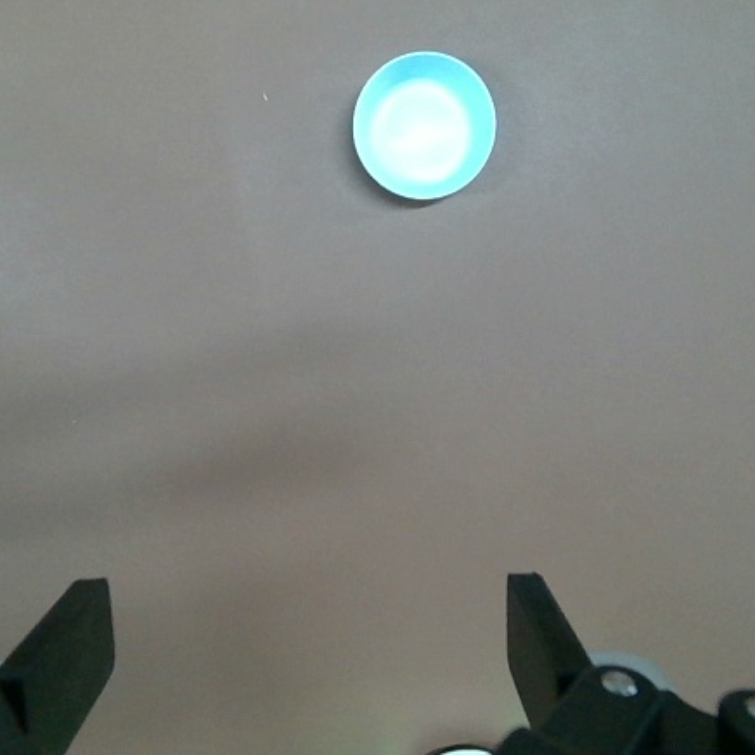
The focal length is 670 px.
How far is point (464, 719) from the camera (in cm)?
69.1
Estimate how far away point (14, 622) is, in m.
0.682
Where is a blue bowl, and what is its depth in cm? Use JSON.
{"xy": [425, 113], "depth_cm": 59.6}
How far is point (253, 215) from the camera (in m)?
0.613
